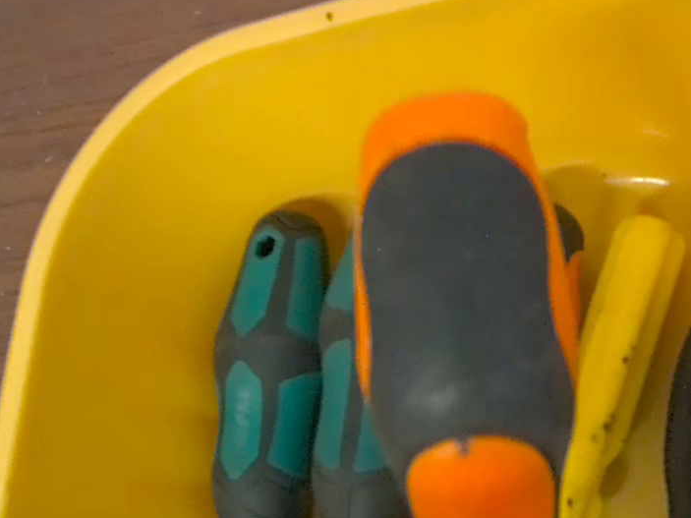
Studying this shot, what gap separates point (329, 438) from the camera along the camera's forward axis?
0.142 metres

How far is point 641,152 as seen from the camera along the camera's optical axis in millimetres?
151

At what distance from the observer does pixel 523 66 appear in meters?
0.137

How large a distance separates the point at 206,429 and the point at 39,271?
5.0 cm

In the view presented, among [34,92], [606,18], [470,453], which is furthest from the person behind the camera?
[34,92]

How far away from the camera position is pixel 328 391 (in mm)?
146

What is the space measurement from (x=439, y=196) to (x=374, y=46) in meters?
0.072

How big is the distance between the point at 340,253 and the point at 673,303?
0.083 meters

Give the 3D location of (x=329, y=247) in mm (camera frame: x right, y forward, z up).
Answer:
(-2, 172, 3)

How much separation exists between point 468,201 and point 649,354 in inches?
3.58

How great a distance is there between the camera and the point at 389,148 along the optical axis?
7.9cm

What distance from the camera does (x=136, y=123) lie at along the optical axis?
0.155 meters

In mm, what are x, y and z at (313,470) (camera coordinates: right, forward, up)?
(-6, 146, -43)

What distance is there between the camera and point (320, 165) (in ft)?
0.558

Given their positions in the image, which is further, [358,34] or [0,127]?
[0,127]

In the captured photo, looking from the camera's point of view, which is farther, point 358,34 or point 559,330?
point 358,34

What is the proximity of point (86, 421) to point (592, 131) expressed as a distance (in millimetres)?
128

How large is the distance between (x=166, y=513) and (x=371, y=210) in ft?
0.365

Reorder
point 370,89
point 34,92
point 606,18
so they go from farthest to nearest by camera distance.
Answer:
point 34,92, point 370,89, point 606,18

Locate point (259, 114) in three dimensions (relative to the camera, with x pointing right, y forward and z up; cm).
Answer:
(-1.7, 15.6, 3.0)

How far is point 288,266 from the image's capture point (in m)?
0.159

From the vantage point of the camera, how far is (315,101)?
0.153 metres

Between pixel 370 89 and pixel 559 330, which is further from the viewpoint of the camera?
pixel 370 89
